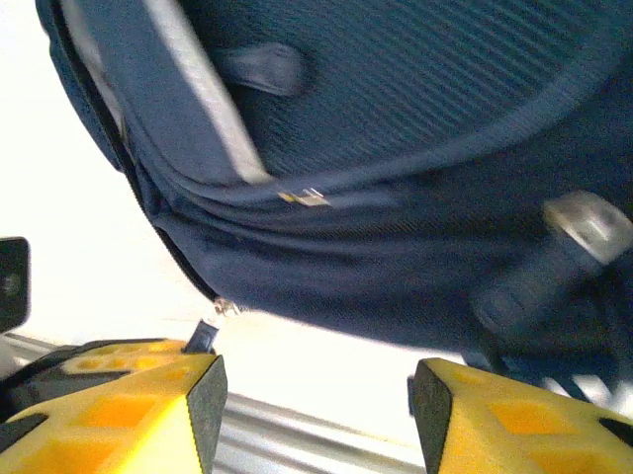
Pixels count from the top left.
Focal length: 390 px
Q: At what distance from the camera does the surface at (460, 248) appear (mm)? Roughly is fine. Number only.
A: 100
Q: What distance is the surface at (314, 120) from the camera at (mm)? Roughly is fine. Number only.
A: 105
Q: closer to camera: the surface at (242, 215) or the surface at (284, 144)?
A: surface at (284, 144)
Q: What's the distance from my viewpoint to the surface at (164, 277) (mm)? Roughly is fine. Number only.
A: 307
